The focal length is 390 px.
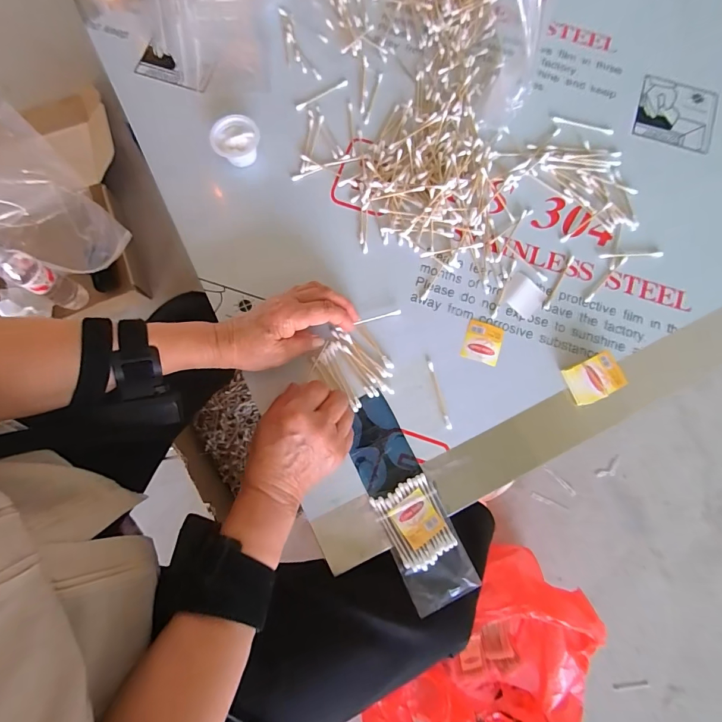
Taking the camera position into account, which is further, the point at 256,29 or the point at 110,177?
the point at 110,177

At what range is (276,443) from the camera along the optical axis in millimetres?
337

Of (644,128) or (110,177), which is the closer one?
(644,128)

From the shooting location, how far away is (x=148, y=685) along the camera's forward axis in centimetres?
25.0

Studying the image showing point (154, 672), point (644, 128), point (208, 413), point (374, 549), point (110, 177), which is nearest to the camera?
point (154, 672)

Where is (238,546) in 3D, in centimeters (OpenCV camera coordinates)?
(-9.6, 14.6, 30.7)

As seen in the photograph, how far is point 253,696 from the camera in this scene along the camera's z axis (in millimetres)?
301

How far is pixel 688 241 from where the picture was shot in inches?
17.71

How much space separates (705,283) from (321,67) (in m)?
0.52

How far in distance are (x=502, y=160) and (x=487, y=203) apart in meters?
0.06

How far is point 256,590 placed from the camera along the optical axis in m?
0.31

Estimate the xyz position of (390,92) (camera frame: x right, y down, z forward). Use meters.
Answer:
(0.036, -0.330, 0.479)

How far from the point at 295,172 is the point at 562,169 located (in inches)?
12.39

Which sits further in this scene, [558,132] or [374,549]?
[558,132]

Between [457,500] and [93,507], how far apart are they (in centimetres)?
32.0

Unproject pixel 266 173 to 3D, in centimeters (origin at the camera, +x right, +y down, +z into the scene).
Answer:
(-11.2, -22.2, 46.1)

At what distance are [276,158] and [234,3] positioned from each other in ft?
0.71

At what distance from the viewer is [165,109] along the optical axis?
0.48m

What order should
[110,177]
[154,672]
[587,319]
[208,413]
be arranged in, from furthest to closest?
[110,177] → [208,413] → [587,319] → [154,672]

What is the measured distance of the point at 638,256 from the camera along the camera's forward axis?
1.457 ft

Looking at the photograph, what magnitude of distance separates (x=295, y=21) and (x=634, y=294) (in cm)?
52.5

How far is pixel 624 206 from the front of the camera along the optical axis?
45.3 centimetres

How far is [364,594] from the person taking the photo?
1.180 ft
